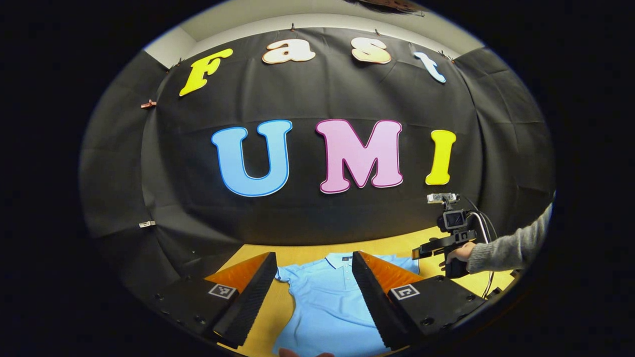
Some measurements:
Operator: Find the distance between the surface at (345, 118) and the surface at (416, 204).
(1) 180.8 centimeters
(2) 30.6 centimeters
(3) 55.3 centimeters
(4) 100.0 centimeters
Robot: 3
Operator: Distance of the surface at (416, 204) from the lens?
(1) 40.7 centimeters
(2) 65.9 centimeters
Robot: 2
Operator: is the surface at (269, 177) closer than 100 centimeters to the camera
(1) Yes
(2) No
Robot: 1
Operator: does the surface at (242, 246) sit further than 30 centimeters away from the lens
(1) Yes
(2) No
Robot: 1
